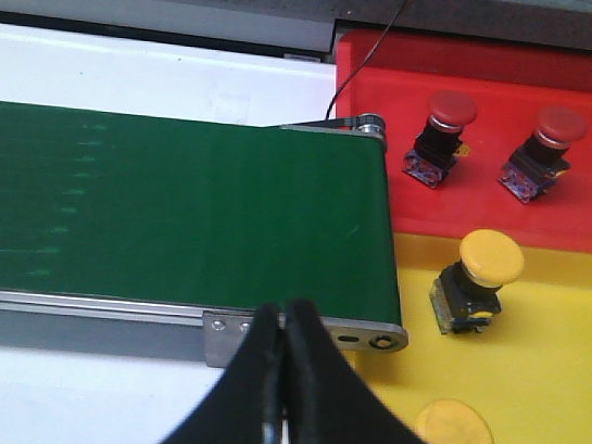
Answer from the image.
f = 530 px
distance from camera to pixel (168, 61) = 53.4 centimeters
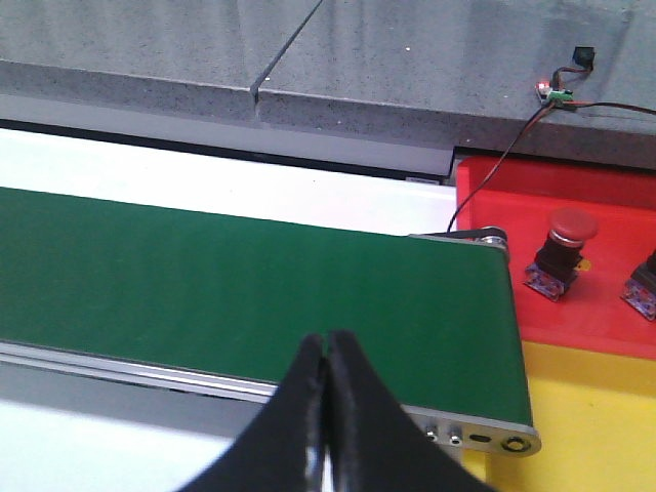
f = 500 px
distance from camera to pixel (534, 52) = 64.5 centimeters
